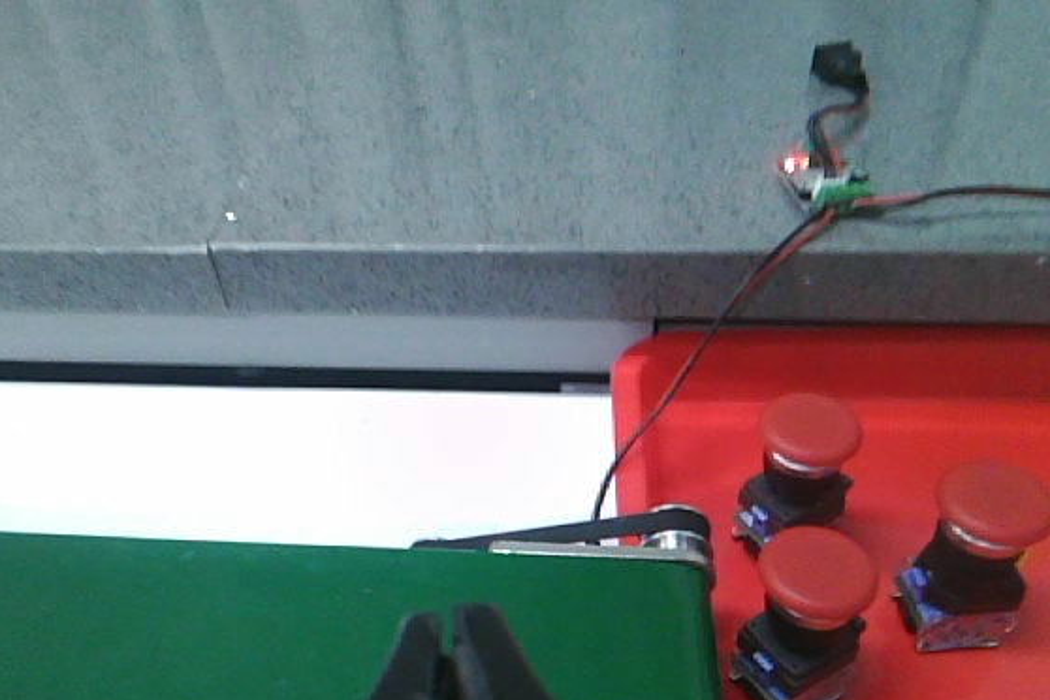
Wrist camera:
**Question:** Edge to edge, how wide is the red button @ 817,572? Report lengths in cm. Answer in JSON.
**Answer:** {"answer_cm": 3.6}

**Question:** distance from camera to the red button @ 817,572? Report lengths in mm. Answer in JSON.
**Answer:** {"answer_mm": 309}

